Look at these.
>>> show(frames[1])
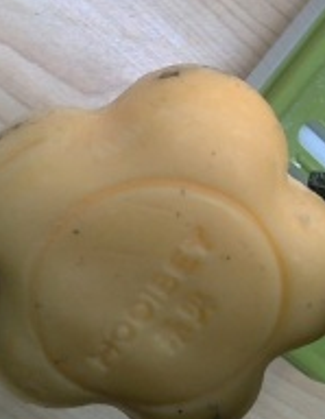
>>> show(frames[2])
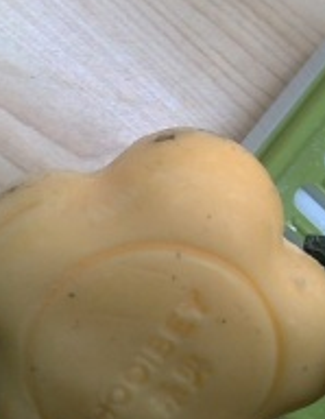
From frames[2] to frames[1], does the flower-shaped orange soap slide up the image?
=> Yes
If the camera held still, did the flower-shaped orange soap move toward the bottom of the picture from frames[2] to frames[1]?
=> No
